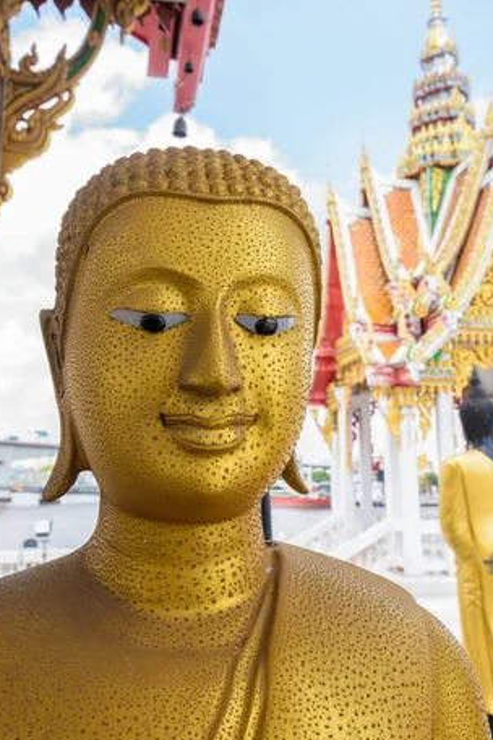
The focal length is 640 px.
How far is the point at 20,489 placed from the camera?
20.3 metres

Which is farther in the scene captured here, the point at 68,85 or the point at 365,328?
the point at 365,328

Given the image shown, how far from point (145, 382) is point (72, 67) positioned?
6.49ft

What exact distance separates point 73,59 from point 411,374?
15.0 feet

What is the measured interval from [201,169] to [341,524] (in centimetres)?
744

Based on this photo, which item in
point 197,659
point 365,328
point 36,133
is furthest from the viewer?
point 365,328

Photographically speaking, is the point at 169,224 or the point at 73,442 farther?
the point at 73,442

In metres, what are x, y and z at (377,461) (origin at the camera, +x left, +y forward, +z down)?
(-2.26, 11.19, 1.58)

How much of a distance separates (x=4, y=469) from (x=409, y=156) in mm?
16466

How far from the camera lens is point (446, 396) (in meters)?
6.47

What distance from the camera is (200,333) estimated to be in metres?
0.71

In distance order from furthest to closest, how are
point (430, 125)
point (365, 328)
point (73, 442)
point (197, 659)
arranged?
point (430, 125), point (365, 328), point (73, 442), point (197, 659)

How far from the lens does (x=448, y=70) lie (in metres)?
8.96

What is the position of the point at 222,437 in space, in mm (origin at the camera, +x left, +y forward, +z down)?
(26, 709, 73)

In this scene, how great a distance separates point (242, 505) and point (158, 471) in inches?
4.7

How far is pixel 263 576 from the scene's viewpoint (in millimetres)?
860

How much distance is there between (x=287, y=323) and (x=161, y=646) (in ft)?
1.30

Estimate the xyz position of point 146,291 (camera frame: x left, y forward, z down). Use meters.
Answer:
(0.11, 0.73, -0.09)

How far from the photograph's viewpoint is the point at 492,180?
690cm

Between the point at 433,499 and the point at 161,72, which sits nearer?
the point at 161,72

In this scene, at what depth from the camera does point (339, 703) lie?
70cm

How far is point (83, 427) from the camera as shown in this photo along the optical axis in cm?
78

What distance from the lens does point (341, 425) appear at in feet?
26.1
